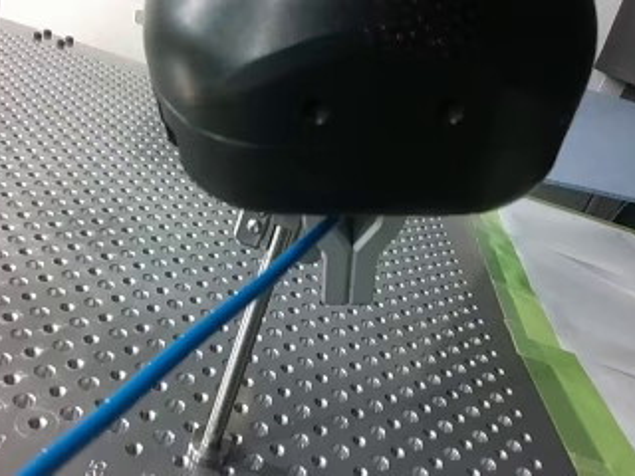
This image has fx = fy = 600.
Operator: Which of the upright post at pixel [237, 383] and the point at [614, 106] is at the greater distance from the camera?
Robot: the point at [614, 106]
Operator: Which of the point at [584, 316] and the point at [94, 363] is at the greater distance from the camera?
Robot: the point at [584, 316]
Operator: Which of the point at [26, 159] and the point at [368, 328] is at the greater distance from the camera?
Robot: the point at [26, 159]
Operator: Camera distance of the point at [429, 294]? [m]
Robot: around 0.464 m
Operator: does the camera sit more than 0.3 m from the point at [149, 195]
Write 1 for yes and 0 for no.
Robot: 1
